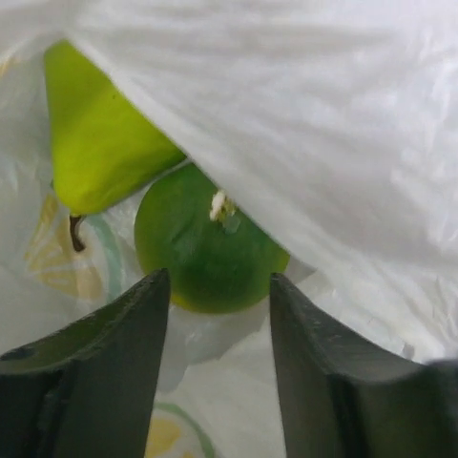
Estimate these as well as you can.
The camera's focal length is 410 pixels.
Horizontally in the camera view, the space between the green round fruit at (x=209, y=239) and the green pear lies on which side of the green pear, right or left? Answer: right
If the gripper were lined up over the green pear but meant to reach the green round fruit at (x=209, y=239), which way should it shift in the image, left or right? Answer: right
